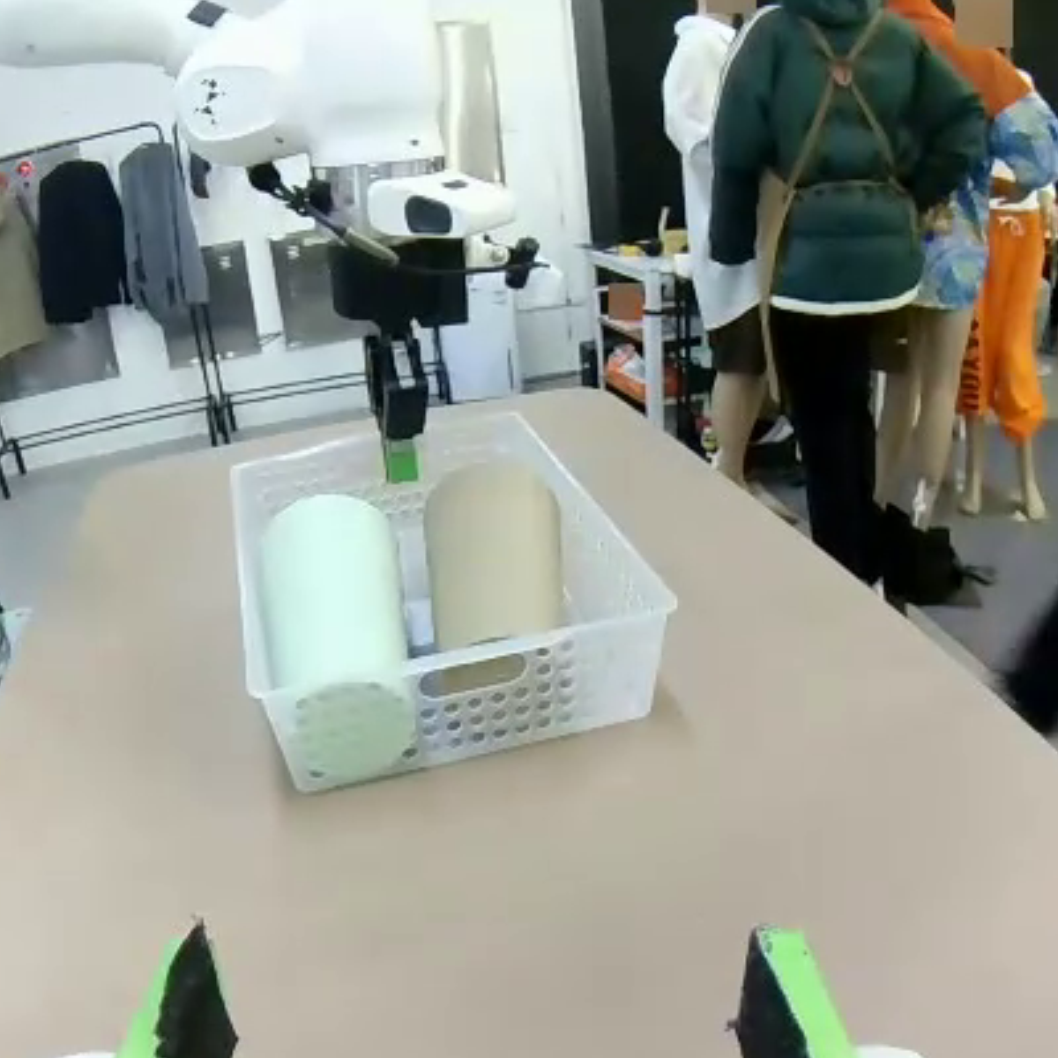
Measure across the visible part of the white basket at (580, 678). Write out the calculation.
True span ≈ 20.9 cm
Opposite edges: (244, 637), (630, 546)
Span in the image = sqrt((630 - 244)^2 + (637 - 546)^2) = 397 px
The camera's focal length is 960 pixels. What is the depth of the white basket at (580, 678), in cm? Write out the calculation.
Distance from the camera = focal length * true span / span in the image = 960 * 20.9 / 397 = 50.5 cm
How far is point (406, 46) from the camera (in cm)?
48.1
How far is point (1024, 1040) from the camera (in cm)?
29.8
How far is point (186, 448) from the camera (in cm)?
384.4
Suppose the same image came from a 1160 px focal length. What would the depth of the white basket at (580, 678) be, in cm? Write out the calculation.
Distance from the camera = focal length * true span / span in the image = 1160 * 20.9 / 397 = 61.1 cm
